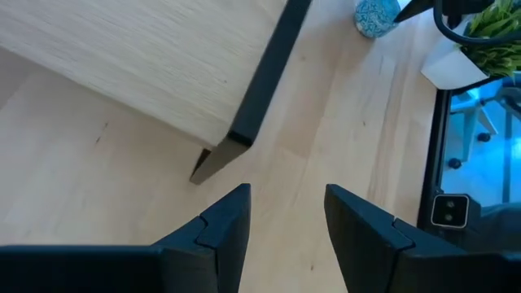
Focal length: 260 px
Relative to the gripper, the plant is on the right.
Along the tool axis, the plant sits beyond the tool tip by 267 millimetres.
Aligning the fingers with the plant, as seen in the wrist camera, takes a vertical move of 92 millimetres up.
